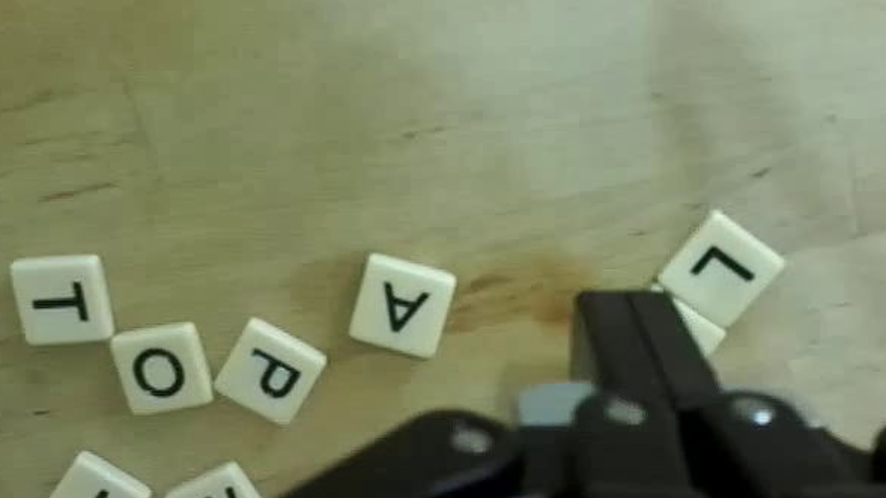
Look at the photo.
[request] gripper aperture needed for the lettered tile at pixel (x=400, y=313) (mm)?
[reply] My estimate is 19 millimetres.
